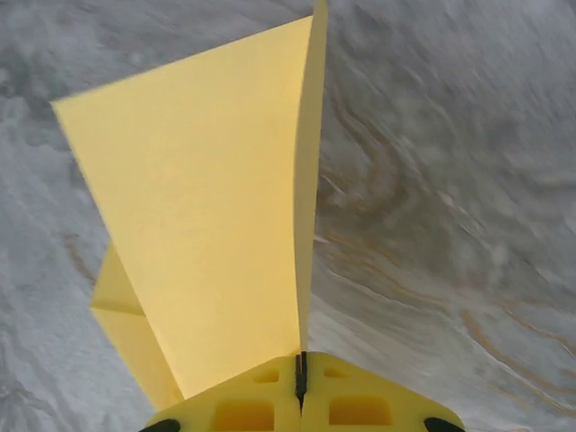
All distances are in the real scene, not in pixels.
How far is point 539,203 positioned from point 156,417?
15.6cm

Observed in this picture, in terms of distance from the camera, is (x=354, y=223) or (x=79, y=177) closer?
(x=354, y=223)

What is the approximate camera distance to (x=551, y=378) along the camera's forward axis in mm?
144

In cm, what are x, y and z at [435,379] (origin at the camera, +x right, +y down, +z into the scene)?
(6.4, 7.0, 16.6)

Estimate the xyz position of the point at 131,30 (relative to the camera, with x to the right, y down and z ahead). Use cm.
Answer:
(-12.2, -14.5, 31.2)

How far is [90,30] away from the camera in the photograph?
1.128ft

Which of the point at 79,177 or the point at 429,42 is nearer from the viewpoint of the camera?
the point at 429,42

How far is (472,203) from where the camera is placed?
0.548ft

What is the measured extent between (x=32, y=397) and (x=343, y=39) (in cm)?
36.2

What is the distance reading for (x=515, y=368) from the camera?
0.151 m

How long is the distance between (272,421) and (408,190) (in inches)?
5.42

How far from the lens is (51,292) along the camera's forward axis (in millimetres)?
328

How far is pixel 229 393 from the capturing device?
2.83 inches

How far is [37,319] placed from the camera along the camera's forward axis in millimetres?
334

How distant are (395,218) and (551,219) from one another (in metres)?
0.062

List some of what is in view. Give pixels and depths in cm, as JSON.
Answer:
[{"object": "table", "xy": [477, 207], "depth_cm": 16.6}]

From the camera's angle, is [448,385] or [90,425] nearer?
[448,385]

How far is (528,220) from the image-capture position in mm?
155
